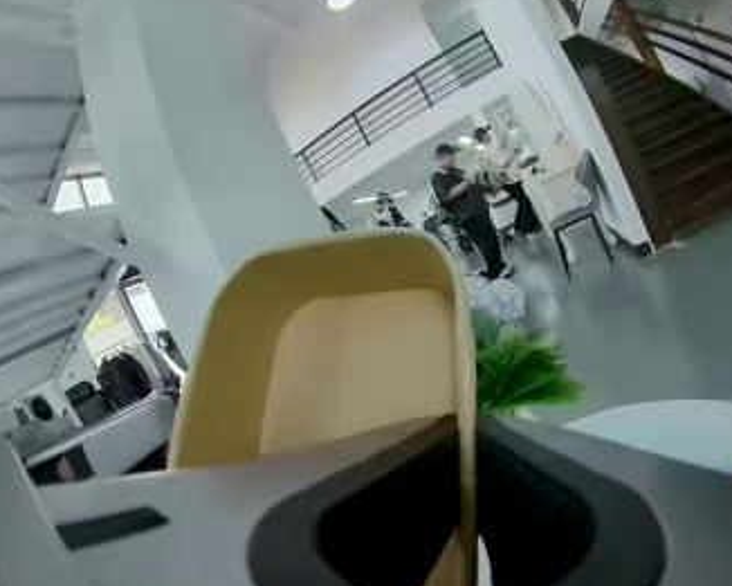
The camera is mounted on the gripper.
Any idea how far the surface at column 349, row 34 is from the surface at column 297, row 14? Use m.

about 1.01 metres

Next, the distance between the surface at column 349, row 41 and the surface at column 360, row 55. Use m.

about 0.34 metres

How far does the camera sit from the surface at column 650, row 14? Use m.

about 1.94 metres

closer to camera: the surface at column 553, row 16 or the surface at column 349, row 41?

the surface at column 553, row 16

